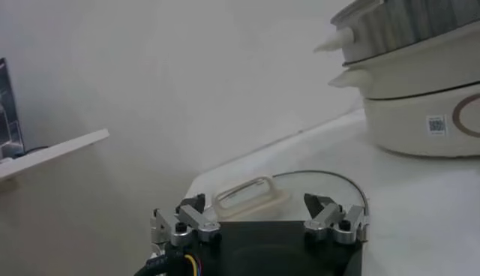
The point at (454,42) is 0.137 m above the table.
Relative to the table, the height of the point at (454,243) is 0.000 m.
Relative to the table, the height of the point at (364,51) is 0.159 m.
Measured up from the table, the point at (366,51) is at 0.158 m.
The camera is 0.182 m above the table.
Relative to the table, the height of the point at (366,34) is 0.178 m.
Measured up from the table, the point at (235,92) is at 0.171 m.
